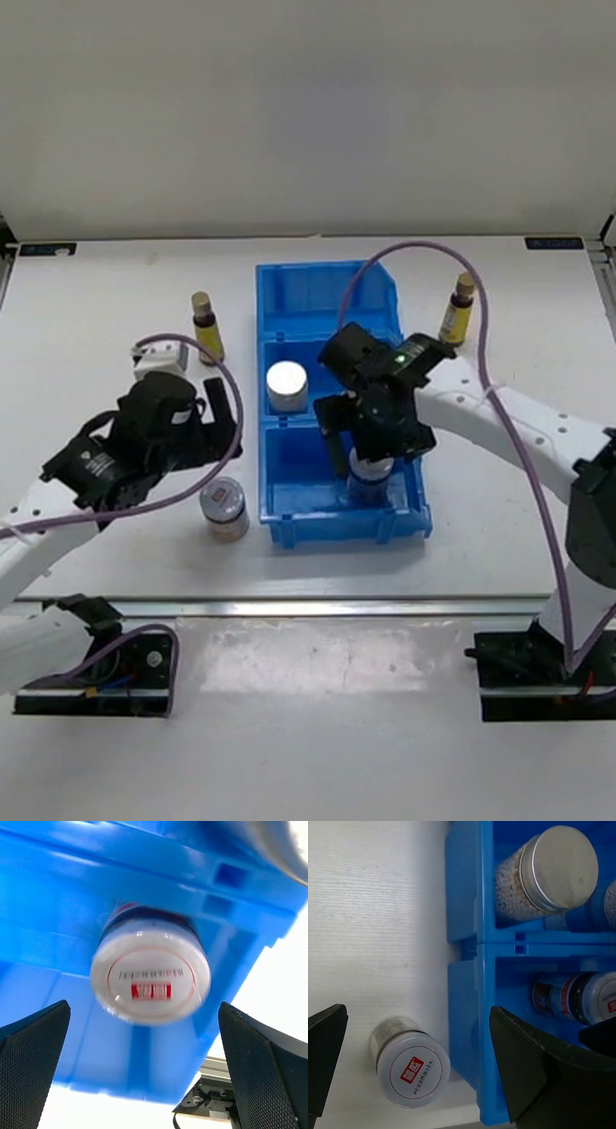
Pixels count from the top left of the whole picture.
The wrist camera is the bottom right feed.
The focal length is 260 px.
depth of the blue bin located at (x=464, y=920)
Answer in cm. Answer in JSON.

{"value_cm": 25.8}

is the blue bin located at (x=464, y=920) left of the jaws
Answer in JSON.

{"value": false}

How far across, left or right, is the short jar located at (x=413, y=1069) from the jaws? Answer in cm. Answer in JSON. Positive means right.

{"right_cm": -0.5}

